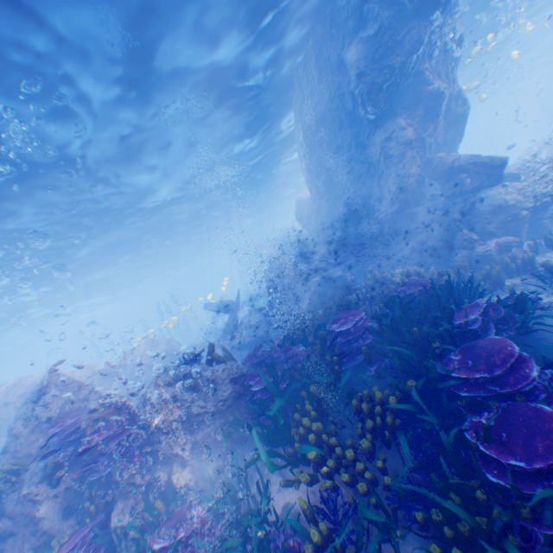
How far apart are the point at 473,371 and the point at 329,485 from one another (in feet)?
9.51

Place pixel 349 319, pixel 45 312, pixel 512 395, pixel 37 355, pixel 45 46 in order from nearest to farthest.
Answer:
1. pixel 512 395
2. pixel 349 319
3. pixel 45 46
4. pixel 45 312
5. pixel 37 355

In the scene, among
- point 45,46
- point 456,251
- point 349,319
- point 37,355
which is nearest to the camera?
point 349,319

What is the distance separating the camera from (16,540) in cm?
648

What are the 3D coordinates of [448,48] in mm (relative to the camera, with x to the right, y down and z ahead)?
(7623, -10119, 12289)

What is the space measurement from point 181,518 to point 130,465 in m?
1.93

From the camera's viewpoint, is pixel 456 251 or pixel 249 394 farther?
pixel 456 251

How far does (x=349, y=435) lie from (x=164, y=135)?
14.9m

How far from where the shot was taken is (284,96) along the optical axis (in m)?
15.8

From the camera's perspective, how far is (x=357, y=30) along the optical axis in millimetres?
11094

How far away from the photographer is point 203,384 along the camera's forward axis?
639cm

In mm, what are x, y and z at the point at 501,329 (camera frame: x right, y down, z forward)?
(4379, 1034, 5379)

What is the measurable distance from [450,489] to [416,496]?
0.54m

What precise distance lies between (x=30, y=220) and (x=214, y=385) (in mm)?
15582

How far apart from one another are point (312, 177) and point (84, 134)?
39.8 feet

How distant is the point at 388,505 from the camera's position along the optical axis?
13.5ft

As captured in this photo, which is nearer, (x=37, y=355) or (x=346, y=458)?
(x=346, y=458)

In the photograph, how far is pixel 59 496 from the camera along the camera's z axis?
6520mm

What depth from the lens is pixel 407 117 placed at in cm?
1250

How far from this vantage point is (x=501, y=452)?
3.47 meters

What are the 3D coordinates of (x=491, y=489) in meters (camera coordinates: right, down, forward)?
(2.80, 2.78, 3.61)

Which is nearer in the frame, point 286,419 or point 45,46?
point 286,419

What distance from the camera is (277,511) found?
469cm
